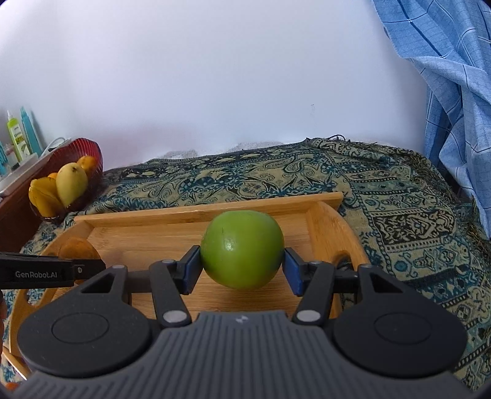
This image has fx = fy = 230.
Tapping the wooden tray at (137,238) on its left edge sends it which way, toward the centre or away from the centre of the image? Toward the centre
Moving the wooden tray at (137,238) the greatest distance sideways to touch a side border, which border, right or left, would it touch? Right
